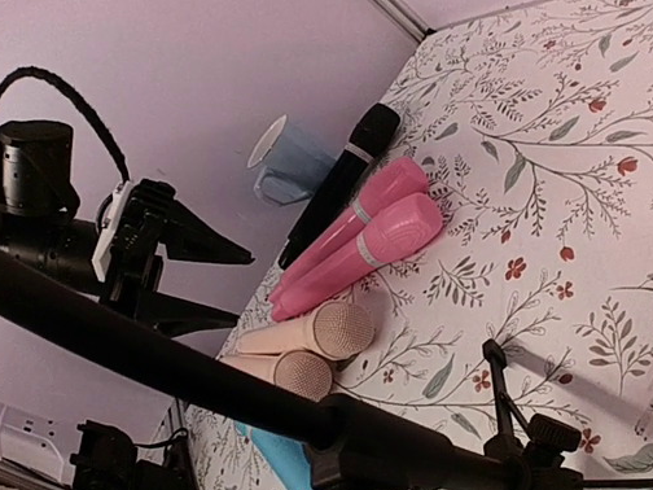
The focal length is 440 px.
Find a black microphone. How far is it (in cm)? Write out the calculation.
Pixel: (372, 135)
Edge pixels: (283, 269), (389, 109)
Apparent size = sqrt((389 - 283)**2 + (269 - 109)**2) = 192 px
Actual size ~ 23.2 cm
Distance from the camera = focal length * actual size / apparent size = 440 * 23.2 / 192 = 53.2 cm
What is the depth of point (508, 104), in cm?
37.5
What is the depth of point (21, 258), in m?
0.27
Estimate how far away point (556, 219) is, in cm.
27.5
